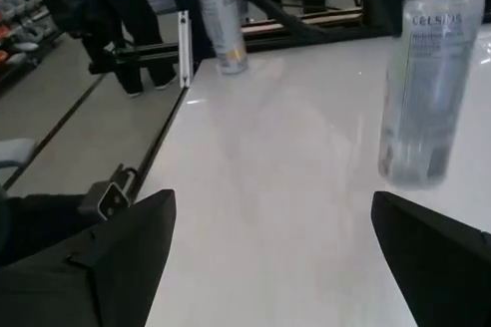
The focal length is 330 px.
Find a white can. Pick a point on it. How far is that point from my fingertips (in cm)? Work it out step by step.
Where the fingertips would meet: at (277, 205), depth ~ 10.9 cm
White can: at (218, 1), depth ~ 54.1 cm
Ahead = object depth - fingertip depth = 54.1 - 10.9 = 43.2 cm
Right of the fingertips ~ -5.8 cm
Down from the fingertips ~ -26.8 cm
Total distance = sqrt(ahead**2 + right**2 + down**2) = sqrt(43.2**2 + (-5.8)**2 + (-26.8)**2) = 51.2 cm
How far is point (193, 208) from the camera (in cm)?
38.7
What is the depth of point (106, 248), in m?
0.07
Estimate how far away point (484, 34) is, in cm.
56.4
